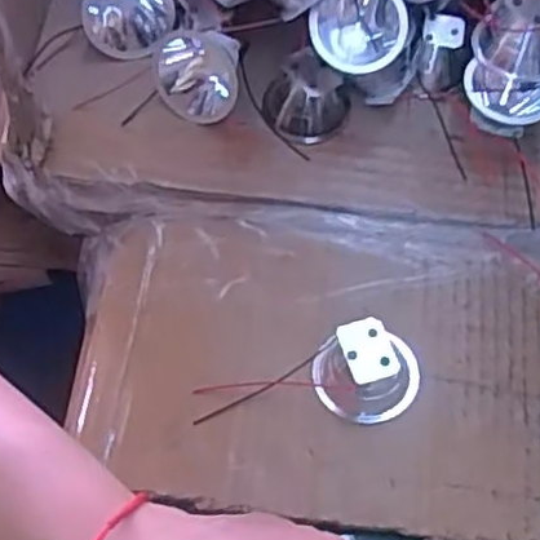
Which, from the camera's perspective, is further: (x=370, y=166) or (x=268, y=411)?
(x=370, y=166)

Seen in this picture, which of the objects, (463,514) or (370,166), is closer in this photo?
(463,514)

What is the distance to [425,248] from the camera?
1.276ft

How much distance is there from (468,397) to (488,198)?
3.91 inches

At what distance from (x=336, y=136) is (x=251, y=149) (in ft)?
0.139

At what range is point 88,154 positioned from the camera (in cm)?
40.0

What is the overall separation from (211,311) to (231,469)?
0.245 feet

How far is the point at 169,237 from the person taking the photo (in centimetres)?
39.3

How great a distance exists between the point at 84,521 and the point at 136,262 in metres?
0.167

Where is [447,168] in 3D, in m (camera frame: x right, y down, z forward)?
(0.085, -0.048, 0.403)

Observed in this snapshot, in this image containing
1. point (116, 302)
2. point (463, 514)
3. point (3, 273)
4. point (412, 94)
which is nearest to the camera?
point (463, 514)

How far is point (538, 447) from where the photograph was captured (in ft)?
1.129

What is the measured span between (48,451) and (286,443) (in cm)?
11.6

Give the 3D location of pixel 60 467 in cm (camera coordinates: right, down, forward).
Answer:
(-6.4, 6.0, 25.2)

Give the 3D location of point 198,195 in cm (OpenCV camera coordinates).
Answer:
(-3.4, -3.5, 39.7)

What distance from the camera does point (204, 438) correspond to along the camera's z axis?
13.50 inches

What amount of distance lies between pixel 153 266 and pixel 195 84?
9.0 centimetres

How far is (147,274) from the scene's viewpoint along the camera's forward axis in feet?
1.258

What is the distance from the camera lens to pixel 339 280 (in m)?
0.383

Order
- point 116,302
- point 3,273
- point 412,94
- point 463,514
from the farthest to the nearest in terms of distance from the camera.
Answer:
1. point 3,273
2. point 412,94
3. point 116,302
4. point 463,514

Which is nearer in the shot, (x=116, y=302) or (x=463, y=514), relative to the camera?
(x=463, y=514)

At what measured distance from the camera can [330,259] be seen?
389 millimetres

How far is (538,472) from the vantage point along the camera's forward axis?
339mm
